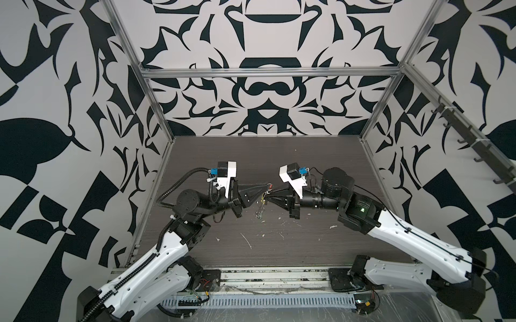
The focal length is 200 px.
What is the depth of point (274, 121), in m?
1.180
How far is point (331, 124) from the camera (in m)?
1.214
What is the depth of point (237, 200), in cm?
50.2
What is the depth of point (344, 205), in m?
0.479
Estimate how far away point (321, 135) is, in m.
1.272
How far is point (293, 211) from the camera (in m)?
0.517
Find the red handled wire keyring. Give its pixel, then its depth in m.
(275, 221), 0.897 m
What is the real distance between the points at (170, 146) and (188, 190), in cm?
86.4
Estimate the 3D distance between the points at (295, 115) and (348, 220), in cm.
79.6
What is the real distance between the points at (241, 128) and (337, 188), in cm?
85.7
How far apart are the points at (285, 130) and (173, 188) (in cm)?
90.7
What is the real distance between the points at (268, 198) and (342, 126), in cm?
86.7
